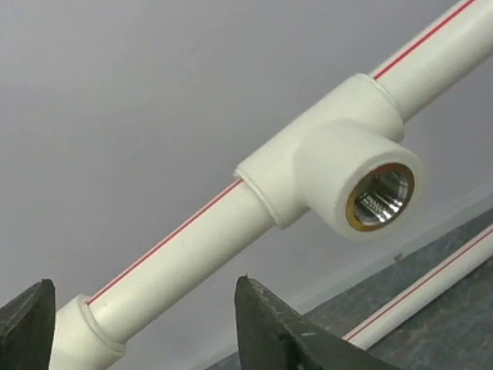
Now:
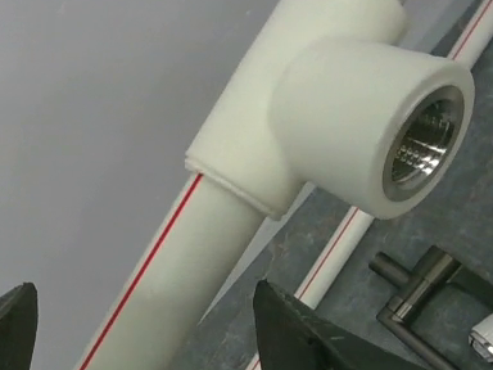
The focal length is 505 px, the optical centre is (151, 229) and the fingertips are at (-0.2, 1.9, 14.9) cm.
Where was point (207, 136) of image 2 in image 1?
[254, 159]
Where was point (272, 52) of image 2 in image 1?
[310, 117]
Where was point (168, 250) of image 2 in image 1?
[201, 225]
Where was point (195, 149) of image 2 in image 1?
[244, 164]
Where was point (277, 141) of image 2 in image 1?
[294, 172]
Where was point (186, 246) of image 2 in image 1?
[214, 225]
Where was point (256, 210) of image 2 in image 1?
[268, 213]
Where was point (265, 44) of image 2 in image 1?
[308, 111]
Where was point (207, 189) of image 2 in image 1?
[242, 189]
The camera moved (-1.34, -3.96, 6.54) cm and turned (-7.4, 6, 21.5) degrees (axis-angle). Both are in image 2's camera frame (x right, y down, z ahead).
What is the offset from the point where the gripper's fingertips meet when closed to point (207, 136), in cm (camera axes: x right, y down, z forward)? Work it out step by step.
In image 1: (254, 159)
Lens distortion: small
Corrected for the turn = (254, 159) rotated by (7.4, -6, -21.5) degrees = (158, 70)
Shift in y = 70 - 136 = -66 px
Pixels from centre = 70 - 229 = -159 px
Depth = (focal length * move down - pixels from centre * move ahead) / shift = (505 * (-3.96) - (-159) * 6.54) / (-66) = (-1999.8 - (-1039.86)) / (-66) = -959.94 / (-66) = 14.5 cm
Right of the camera = (x - centre x) * depth / focal length = (207 - 151) * 14.5 / 505 = 1.6 cm
Down from the camera = (y - centre y) * depth / focal length = (136 - 229) * 14.5 / 505 = -2.7 cm
Offset = (right, down, depth) - fingertips = (1.6, -2.7, 14.5) - (-0.2, 1.9, 14.9) = (1.8, -4.6, -0.4) cm
Between the fingers? no
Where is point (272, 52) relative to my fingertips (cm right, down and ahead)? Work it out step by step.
In image 1: (310, 117)
Lens distortion: small
Corrected for the turn = (310, 117) rotated by (7.4, -6, -21.5) degrees = (195, 8)
Shift in x = 195 - 272 = -77 px
Pixels from centre = 195 - 151 = 44 px
Depth = (focal length * move right - pixels from centre * move ahead) / shift = (505 * (-1.34) - 44 * 6.54) / (-77) = (-676.7 - 287.76) / (-77) = -964.46 / (-77) = 12.5 cm
Right of the camera = (x - centre x) * depth / focal length = (272 - 151) * 12.5 / 505 = 3.0 cm
Down from the camera = (y - centre y) * depth / focal length = (52 - 229) * 12.5 / 505 = -4.4 cm
Offset = (right, down, depth) - fingertips = (3.0, -4.4, 12.5) - (-0.2, 1.9, 14.9) = (3.2, -6.3, -2.4) cm
Between the fingers? no
